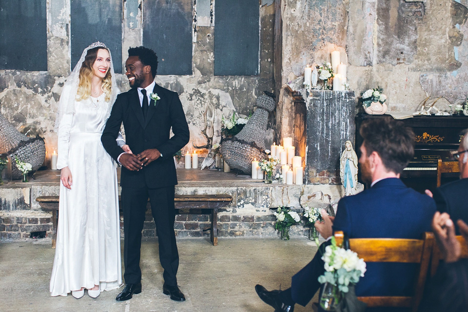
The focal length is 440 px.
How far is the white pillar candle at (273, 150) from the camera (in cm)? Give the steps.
Opposite edges: (274, 142), (272, 157)
Physical size ≈ 20.0 cm
Apparent size = √((274 − 272)² + (157 − 142)²) = 15 px
Distance = focal length × physical size ÷ apparent size = 440 × 20.0 ÷ 15 = 586.7 cm
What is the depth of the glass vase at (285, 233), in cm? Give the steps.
Opposite edges: (285, 226), (285, 240)
Physical size ≈ 15.6 cm
Apparent size = 240 − 226 = 14 px
Distance = focal length × physical size ÷ apparent size = 440 × 15.6 ÷ 14 = 490.3 cm
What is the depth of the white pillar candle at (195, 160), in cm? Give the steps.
Opposite edges: (194, 151), (194, 168)
Physical size ≈ 26.4 cm
Apparent size = 168 − 151 = 17 px
Distance = focal length × physical size ÷ apparent size = 440 × 26.4 ÷ 17 = 683.3 cm
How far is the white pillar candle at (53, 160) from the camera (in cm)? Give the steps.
Opposite edges: (54, 150), (53, 170)
Physical size ≈ 28.3 cm
Apparent size = √((54 − 53)² + (170 − 150)²) = 20 px
Distance = focal length × physical size ÷ apparent size = 440 × 28.3 ÷ 20 = 622.6 cm
